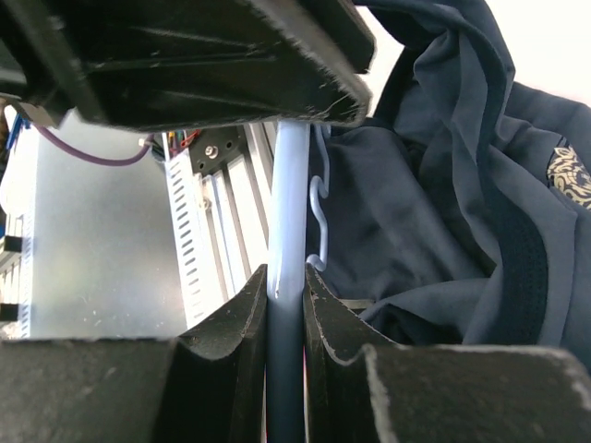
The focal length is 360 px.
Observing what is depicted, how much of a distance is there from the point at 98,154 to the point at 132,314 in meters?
0.269

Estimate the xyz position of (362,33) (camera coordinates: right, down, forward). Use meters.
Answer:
(0.021, -0.060, 0.112)

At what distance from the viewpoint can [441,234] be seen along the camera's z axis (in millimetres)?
193

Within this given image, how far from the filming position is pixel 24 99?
9.6 cm

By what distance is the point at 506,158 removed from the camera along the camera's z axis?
17.5cm

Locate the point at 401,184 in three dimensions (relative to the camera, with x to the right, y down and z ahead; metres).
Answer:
(0.064, -0.025, 0.220)

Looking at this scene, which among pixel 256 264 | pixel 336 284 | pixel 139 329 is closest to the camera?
pixel 336 284

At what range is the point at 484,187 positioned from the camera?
0.171 meters

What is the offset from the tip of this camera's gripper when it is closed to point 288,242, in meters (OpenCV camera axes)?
(0.002, -0.015, -0.038)

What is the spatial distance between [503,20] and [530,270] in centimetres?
18.6

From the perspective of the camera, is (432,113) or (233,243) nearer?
(432,113)

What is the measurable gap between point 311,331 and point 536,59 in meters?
0.235

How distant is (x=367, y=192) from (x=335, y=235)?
0.036 meters

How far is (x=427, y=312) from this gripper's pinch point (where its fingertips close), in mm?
76

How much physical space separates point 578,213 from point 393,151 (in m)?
0.114

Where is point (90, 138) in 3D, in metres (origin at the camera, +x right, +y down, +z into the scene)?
(-0.322, -0.135, 0.563)

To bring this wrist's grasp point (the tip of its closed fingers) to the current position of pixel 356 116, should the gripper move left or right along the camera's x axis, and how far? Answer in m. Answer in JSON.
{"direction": "right", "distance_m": 0.024}

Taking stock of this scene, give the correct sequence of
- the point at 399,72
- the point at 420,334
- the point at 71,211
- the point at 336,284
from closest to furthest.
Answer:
the point at 420,334 < the point at 336,284 < the point at 399,72 < the point at 71,211

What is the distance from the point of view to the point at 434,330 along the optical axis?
0.177 meters

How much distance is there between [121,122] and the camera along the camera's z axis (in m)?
0.110

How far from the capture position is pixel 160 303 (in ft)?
1.239

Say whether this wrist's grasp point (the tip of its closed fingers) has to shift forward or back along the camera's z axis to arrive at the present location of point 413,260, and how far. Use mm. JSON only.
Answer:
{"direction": "forward", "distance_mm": 49}

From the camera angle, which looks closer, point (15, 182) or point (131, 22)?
point (131, 22)

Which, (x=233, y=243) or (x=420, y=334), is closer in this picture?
(x=420, y=334)

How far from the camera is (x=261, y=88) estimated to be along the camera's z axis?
11.2 cm

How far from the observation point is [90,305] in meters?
0.454

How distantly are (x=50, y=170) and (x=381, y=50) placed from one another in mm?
605
